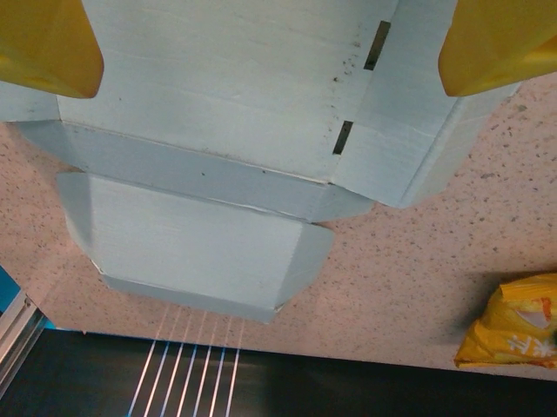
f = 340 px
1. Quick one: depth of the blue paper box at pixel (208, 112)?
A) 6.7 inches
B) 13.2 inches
A
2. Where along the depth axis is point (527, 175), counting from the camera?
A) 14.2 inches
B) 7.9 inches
B
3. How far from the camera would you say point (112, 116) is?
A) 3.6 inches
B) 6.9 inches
B
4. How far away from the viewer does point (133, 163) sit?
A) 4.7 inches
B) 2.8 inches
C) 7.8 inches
C
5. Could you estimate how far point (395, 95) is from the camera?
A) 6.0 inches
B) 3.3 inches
A
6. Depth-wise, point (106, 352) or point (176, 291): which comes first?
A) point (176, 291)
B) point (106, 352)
A
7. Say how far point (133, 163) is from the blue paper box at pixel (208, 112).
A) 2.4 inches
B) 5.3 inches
A
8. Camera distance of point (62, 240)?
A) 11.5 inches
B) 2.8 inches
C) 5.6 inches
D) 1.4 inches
A
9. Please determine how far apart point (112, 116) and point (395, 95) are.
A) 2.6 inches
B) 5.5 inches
B
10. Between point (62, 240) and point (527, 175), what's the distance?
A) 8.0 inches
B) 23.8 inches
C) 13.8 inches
C
